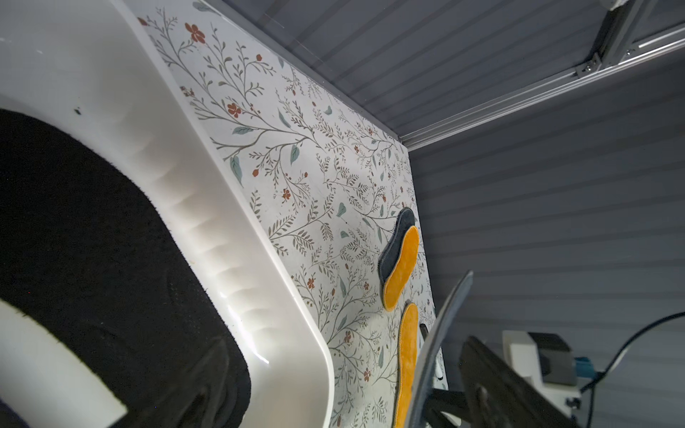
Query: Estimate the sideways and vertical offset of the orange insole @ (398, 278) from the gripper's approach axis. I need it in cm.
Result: right by 11.7 centimetres, down by 25.0 centimetres
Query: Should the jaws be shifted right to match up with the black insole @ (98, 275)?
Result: nope
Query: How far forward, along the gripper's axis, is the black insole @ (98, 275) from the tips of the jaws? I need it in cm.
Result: 5.0 centimetres
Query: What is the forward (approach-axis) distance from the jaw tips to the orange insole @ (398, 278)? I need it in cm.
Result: 32.6 centimetres
